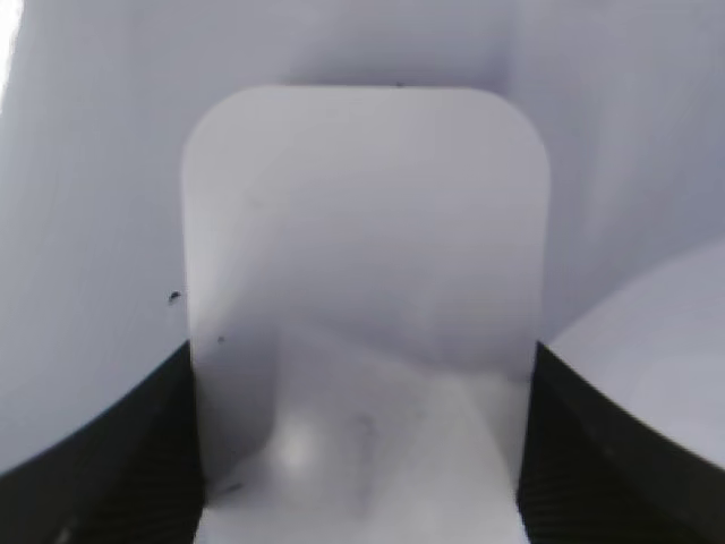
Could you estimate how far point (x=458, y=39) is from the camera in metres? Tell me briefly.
From the lens, point (x=458, y=39) is about 0.105 m away.

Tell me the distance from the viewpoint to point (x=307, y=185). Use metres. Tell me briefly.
The camera is separated from point (x=307, y=185) by 0.090 m.

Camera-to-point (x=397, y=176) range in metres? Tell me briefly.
Point (x=397, y=176) lies at roughly 0.090 m from the camera.

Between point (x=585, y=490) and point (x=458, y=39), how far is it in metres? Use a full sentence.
The segment joining point (x=458, y=39) and point (x=585, y=490) has a length of 0.079 m.

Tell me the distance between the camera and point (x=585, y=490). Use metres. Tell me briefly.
The photo places point (x=585, y=490) at a depth of 0.079 m.

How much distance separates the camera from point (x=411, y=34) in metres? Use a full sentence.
In this image, the depth of point (x=411, y=34) is roughly 0.105 m.

